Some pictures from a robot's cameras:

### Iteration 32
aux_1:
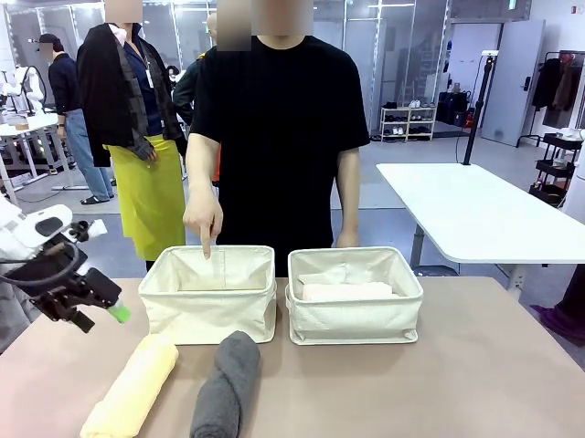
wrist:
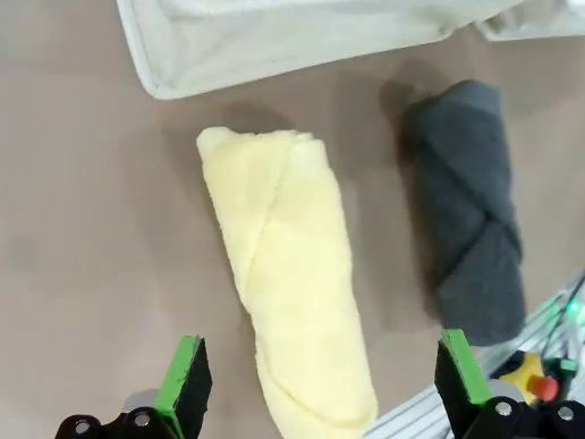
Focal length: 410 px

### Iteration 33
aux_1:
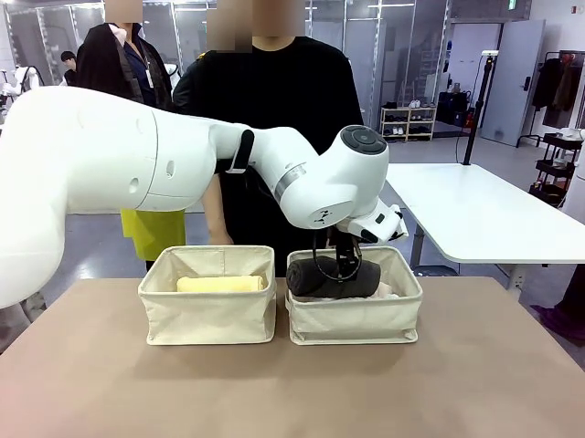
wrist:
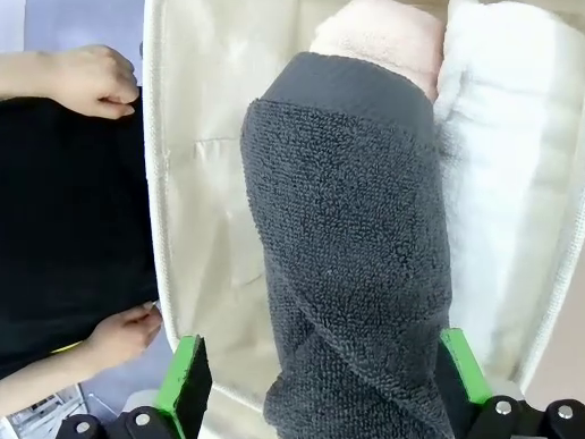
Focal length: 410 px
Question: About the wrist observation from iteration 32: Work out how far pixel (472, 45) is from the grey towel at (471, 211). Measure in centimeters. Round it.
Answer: 19

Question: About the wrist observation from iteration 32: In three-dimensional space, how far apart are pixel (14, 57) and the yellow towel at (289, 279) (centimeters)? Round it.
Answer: 24

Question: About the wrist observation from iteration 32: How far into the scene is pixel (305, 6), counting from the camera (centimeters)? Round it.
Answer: 16

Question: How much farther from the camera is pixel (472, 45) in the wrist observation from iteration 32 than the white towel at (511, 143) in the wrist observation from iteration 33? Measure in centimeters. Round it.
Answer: 20

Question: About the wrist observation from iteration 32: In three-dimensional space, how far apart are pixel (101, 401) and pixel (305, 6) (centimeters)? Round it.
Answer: 28

